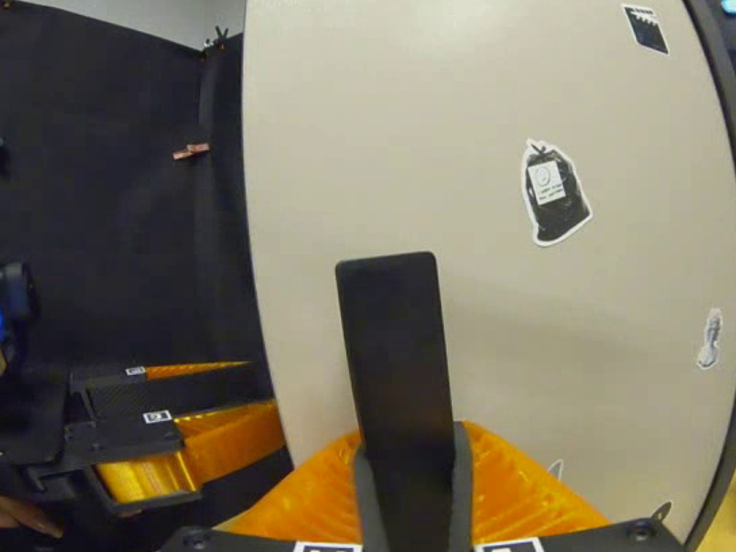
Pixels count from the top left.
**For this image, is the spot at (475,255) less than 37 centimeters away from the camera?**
yes

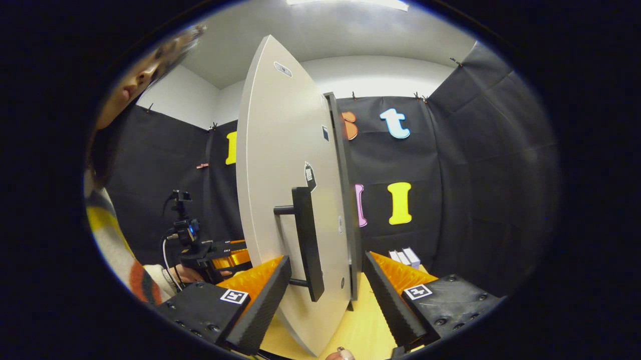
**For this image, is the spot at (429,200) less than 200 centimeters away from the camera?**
yes

